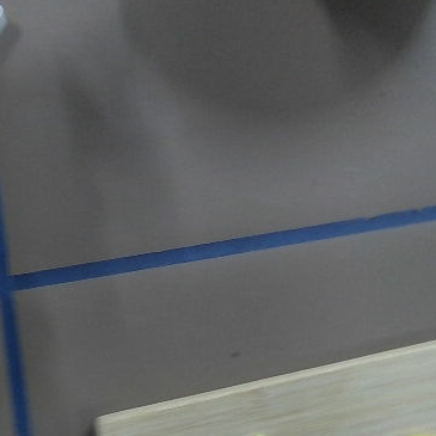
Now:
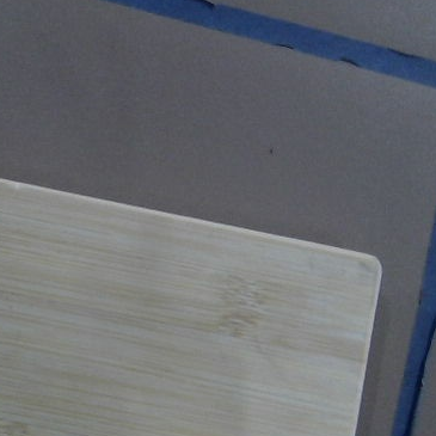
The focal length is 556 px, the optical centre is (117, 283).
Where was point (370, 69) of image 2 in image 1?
out of view
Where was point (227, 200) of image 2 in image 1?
out of view
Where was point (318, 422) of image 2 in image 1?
out of view
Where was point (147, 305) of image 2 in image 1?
out of view
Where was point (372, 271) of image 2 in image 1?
out of view
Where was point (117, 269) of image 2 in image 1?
out of view
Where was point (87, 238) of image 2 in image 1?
out of view
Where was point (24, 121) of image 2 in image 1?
[415, 308]
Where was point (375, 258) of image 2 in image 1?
out of view
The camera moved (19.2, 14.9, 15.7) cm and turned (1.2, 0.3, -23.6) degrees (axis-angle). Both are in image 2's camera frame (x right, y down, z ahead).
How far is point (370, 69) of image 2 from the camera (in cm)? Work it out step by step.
Same point in image 1: out of view, so can't triangulate
Depth by eye ≈ 19.5 cm
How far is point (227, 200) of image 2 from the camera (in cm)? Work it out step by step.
Same point in image 1: out of view, so can't triangulate
Depth by eye ≈ 18.9 cm
